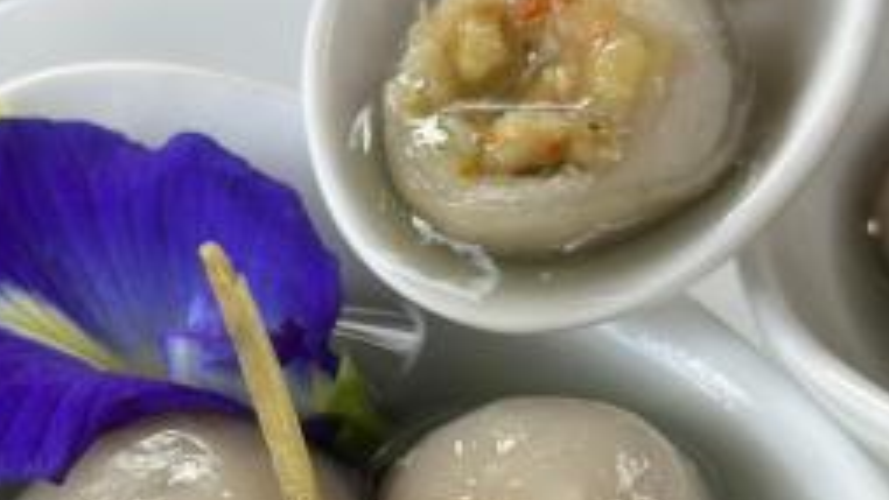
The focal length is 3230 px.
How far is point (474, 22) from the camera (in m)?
0.26
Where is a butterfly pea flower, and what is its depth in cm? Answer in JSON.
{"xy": [64, 291], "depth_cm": 26.0}
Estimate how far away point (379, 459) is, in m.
0.27
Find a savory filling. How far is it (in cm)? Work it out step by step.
Position in the image: (530, 68)
Endpoints: (397, 103), (659, 36)
Apparent span = sqrt((659 - 397)**2 + (103 - 36)**2) = 270 px
Physical span ~ 2.2 cm
Depth = focal length * physical span / apparent span = 3230 * 2.2 / 270 = 26.3 cm
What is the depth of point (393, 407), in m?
0.27
